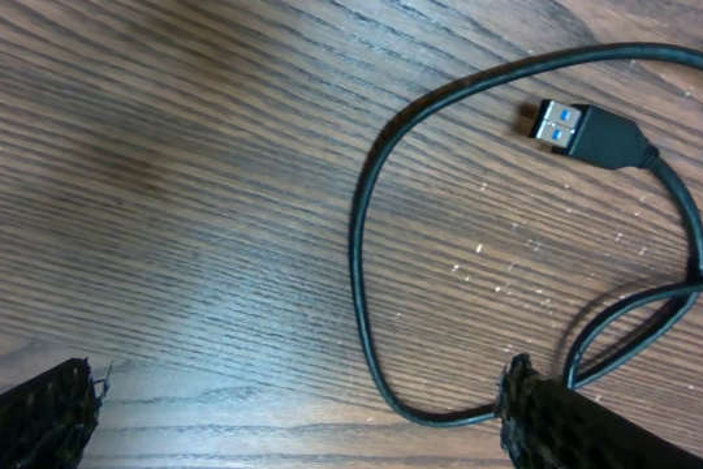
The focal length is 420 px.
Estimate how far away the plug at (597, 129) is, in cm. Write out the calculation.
True size ≈ 1.6 cm
Endpoints: (588, 162), (604, 109)
Apparent size = √((604 - 588)² + (162 - 109)²) = 55 px
Distance = focal length · true size / apparent size = 420 · 1.6 / 55 = 12.2 cm
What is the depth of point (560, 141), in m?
0.13
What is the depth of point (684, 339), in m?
0.17
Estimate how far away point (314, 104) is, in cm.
12.9
